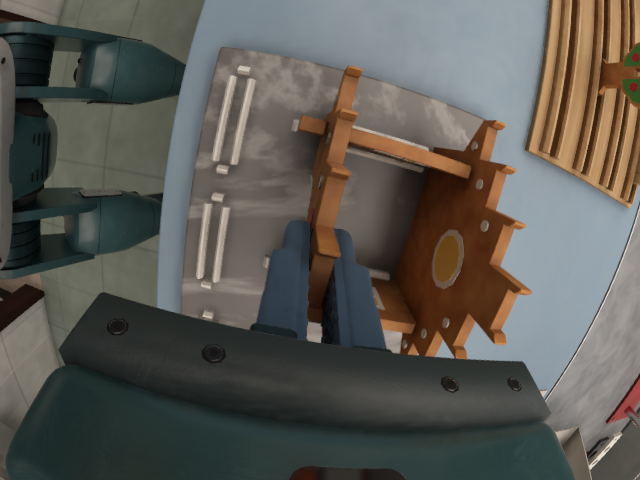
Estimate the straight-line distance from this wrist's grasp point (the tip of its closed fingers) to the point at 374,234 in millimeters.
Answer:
118

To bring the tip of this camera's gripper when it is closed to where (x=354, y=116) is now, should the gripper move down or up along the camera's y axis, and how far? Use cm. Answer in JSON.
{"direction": "up", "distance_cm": 5.5}

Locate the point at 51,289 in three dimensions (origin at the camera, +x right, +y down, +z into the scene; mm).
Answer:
(-1351, 249, 1202)

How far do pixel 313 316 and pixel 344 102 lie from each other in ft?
0.36

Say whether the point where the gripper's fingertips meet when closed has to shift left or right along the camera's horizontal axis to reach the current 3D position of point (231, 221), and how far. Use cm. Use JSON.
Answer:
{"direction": "left", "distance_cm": 6.9}

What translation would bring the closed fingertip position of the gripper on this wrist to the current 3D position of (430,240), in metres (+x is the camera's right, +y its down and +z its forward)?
(0.080, -0.001, 0.065)

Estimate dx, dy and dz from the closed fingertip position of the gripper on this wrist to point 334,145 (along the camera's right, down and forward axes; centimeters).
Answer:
(0.9, -4.5, -1.0)

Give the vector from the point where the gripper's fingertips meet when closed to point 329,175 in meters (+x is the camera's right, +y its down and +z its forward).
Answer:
(0.006, -0.026, -0.031)

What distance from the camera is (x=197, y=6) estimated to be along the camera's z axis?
88.1 centimetres

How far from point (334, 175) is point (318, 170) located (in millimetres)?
61

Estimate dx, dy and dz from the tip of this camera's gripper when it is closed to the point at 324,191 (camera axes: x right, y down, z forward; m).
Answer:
(0.004, -0.021, -0.024)

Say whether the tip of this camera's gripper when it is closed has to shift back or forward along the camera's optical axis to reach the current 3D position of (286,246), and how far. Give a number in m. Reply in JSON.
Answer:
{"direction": "back", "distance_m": 0.028}

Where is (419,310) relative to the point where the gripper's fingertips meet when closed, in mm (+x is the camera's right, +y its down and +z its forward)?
(71, 47, 58)

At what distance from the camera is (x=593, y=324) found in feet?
1.12

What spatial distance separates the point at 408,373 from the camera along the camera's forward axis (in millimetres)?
63

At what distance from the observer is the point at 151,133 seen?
1.02m

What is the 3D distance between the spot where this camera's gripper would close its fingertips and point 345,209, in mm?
106

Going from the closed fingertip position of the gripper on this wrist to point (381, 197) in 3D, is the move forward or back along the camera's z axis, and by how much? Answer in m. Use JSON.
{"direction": "forward", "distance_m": 0.098}

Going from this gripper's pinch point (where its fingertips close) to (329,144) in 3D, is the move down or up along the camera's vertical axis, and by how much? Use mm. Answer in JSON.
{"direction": "up", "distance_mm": 46}

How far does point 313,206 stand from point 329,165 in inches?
1.41
